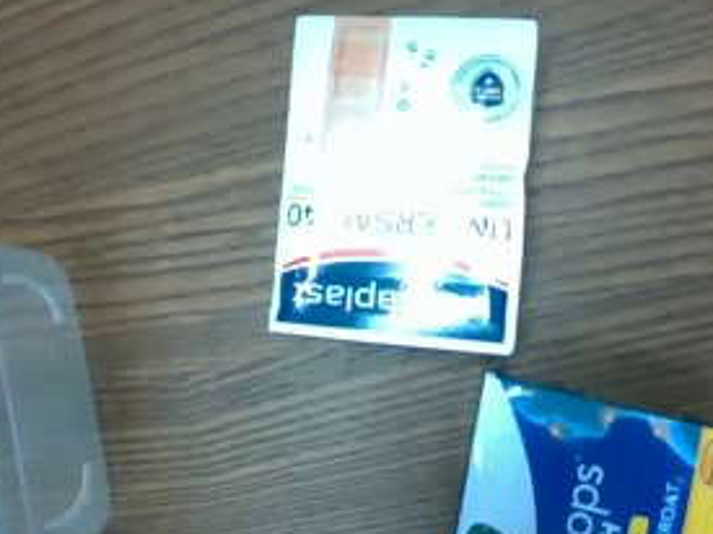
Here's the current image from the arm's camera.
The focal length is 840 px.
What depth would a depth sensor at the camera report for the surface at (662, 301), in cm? 29 cm
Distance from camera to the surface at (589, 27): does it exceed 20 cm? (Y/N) Y
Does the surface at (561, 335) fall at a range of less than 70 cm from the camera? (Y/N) Y
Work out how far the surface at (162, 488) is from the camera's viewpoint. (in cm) 32 cm
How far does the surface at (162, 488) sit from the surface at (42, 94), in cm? 16 cm
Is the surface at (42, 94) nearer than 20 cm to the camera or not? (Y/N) N
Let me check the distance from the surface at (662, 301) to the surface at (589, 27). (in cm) 10 cm
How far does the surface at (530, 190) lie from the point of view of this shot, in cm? 30 cm
